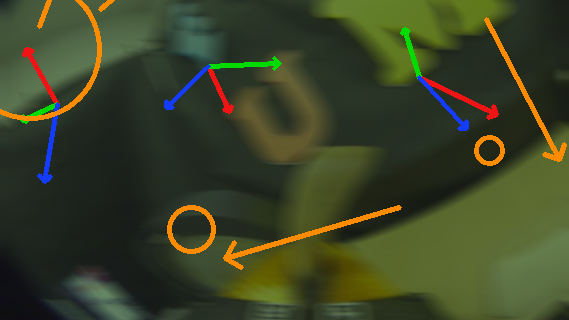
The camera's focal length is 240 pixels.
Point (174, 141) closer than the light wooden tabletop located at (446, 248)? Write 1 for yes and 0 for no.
0
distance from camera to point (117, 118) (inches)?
34.0 inches
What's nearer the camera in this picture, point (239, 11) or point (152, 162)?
point (239, 11)
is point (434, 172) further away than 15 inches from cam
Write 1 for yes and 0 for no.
1
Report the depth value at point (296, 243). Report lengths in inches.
3.9 inches
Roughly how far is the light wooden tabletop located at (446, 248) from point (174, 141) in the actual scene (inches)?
41.0 inches
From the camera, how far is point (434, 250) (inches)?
15.8 inches
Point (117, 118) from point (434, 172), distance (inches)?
48.2 inches
